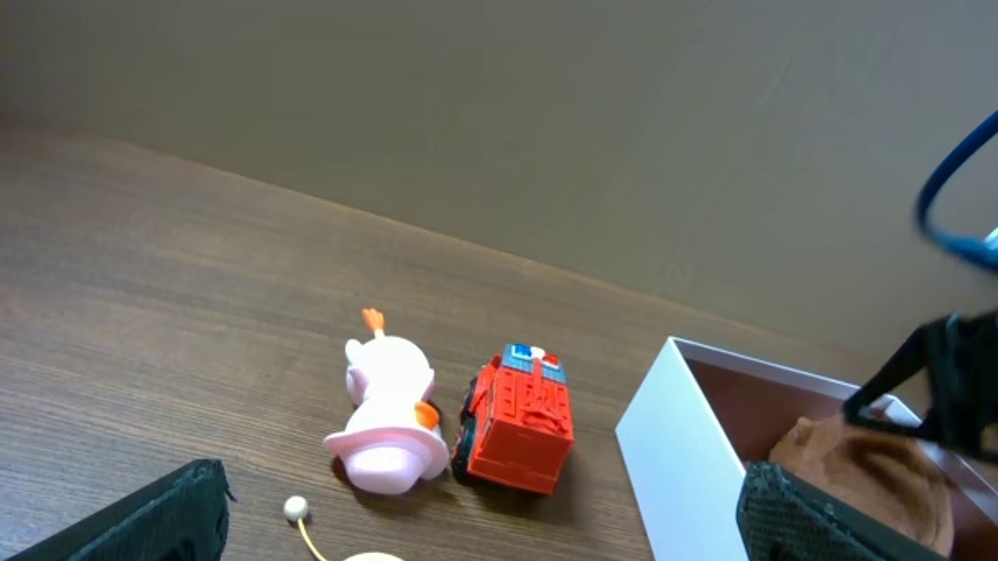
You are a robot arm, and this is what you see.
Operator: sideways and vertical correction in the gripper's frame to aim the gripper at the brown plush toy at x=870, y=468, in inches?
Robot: You'd move 9.6 in to the right and 6.8 in down.
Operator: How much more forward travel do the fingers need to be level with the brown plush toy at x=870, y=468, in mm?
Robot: 182 mm in the pointing direction.
